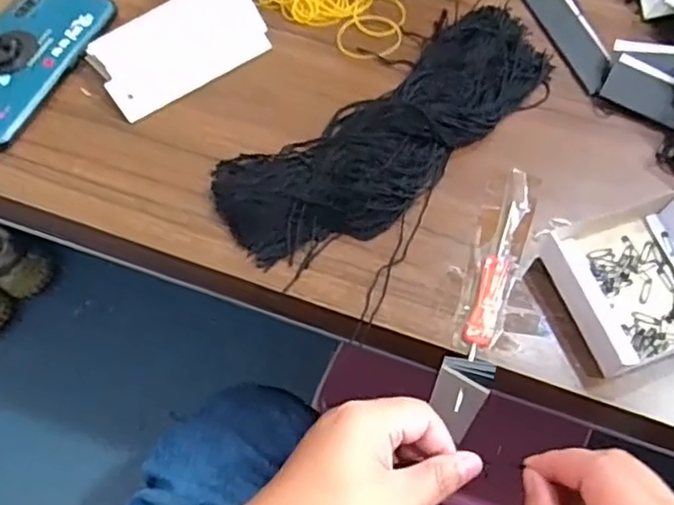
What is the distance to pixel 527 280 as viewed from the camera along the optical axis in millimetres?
410

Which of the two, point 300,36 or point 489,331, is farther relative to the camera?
point 300,36

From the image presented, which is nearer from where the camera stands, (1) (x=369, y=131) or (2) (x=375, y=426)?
(2) (x=375, y=426)

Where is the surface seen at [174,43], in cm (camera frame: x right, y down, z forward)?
(-12.0, -15.6, 49.9)

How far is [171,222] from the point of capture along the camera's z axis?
0.437 meters

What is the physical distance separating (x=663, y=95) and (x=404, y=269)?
248 mm

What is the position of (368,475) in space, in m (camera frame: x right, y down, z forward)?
(0.016, 0.104, 0.288)

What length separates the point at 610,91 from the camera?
482 millimetres

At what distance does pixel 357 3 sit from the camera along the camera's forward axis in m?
0.541

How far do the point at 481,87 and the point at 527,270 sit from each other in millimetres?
148

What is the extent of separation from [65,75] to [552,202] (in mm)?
372

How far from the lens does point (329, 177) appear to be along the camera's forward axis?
1.378 feet

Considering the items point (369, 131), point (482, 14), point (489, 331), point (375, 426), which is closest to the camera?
point (375, 426)

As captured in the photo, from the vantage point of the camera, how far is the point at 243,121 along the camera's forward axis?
18.86 inches

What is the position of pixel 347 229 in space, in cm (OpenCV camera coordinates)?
(0.9, -1.4, 42.6)

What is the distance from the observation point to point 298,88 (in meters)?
0.496

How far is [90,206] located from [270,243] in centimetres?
12.9

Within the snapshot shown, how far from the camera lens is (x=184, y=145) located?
46.9 cm

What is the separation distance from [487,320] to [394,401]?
0.110 metres

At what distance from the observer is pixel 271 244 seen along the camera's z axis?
416 millimetres

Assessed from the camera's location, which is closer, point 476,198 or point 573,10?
point 476,198

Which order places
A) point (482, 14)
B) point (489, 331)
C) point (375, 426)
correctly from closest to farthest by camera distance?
point (375, 426), point (489, 331), point (482, 14)

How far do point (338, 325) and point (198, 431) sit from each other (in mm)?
199
